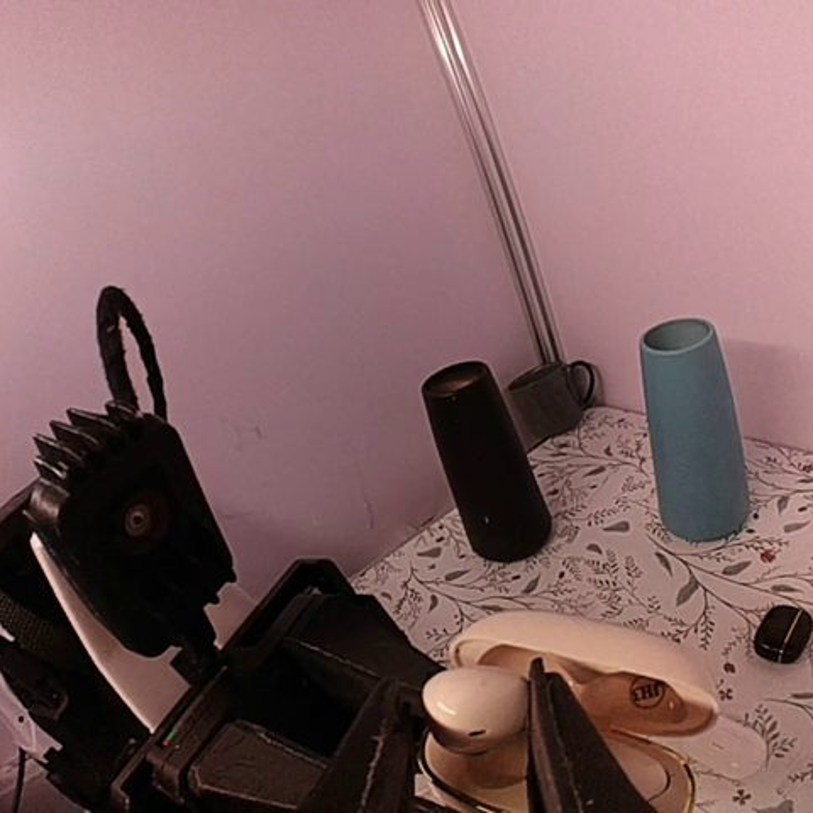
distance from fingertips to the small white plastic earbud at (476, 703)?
around 0.9 cm
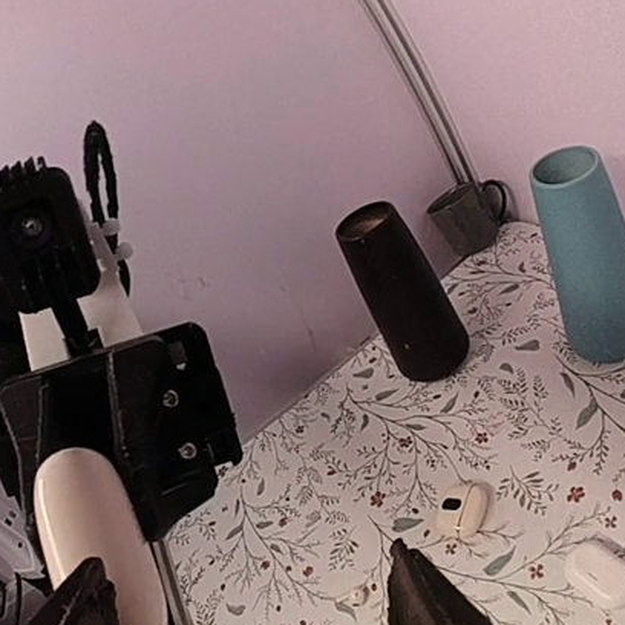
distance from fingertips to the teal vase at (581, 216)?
around 42.5 cm
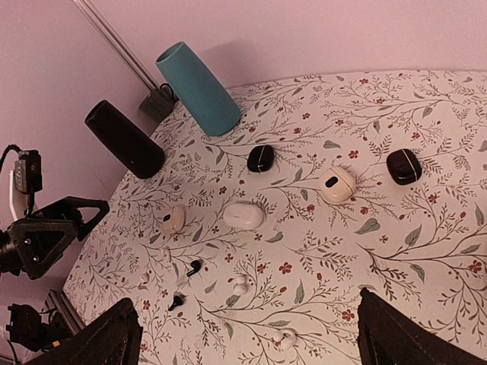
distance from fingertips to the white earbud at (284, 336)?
around 22.6 cm
